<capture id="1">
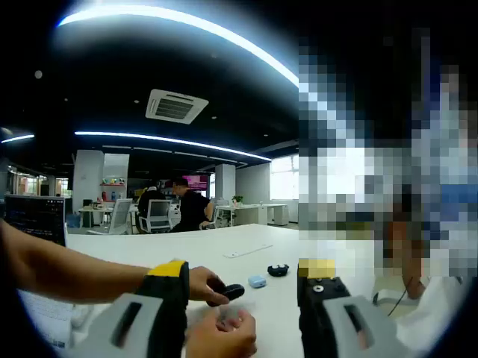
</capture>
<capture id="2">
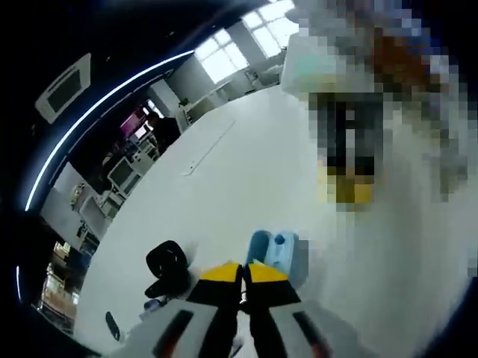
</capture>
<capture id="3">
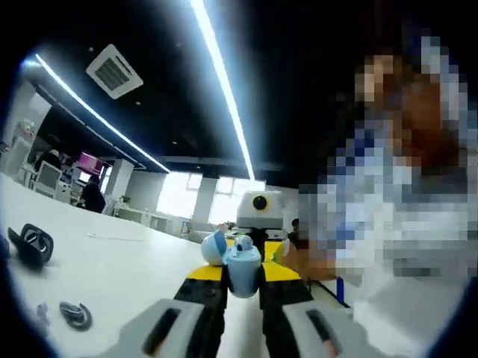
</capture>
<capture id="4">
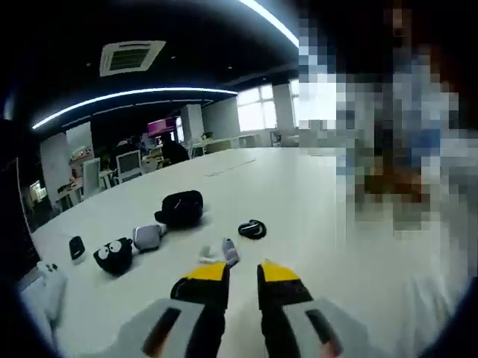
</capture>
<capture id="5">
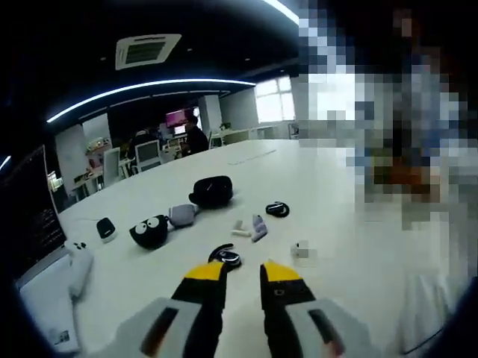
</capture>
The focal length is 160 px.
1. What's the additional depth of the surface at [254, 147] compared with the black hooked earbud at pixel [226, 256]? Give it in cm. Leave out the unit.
77.2
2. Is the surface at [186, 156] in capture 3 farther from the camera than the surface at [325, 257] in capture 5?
Yep
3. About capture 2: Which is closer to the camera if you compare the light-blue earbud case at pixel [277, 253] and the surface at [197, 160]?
light-blue earbud case at pixel [277, 253]
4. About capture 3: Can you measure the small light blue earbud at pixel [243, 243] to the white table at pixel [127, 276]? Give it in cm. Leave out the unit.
27.5
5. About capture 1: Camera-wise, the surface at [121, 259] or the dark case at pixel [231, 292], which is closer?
dark case at pixel [231, 292]
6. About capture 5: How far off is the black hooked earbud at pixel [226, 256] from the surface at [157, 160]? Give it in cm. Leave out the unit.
264.6
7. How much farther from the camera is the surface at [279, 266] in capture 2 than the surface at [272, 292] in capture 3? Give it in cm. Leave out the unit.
4.7
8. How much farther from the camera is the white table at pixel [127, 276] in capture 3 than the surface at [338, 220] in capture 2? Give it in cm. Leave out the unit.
4.0
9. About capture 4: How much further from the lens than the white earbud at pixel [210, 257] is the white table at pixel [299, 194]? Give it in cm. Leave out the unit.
14.4
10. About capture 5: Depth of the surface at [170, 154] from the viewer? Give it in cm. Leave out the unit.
287.3
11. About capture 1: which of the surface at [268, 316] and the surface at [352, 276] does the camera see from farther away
surface at [352, 276]
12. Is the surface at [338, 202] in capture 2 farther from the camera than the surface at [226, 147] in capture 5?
Nope
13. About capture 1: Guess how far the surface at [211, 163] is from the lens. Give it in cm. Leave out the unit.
631.8
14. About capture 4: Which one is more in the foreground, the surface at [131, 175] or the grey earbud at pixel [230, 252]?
grey earbud at pixel [230, 252]
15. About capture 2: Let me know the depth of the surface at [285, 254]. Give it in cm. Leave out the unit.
12.1
